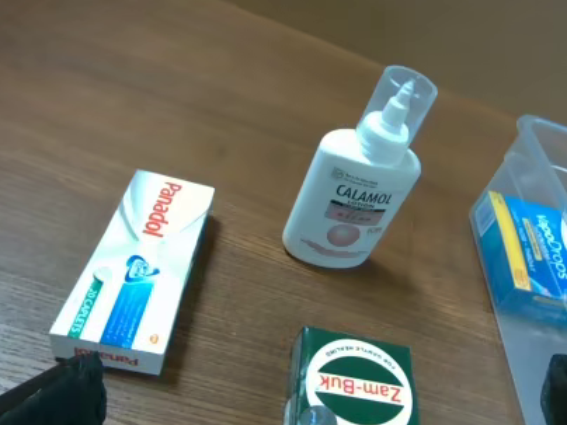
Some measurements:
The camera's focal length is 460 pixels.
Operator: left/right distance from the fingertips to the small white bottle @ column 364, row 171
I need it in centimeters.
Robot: Probably 2.1 cm to the right.
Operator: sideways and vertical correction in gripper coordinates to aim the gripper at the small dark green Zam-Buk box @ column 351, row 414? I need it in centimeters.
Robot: It's 1.3 cm to the right and 10.9 cm down.
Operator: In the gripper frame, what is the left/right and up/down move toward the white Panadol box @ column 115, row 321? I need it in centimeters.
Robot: To line the gripper up with the white Panadol box @ column 115, row 321 in its own frame, it should move 9.9 cm to the left and 6.6 cm down.
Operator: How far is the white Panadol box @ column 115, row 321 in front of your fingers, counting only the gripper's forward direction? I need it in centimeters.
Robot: 9.9 cm more.
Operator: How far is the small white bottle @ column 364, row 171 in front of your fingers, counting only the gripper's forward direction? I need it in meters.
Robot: 0.166 m ahead.
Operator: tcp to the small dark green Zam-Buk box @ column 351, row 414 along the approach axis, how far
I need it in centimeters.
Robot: That'd be 8.3 cm.
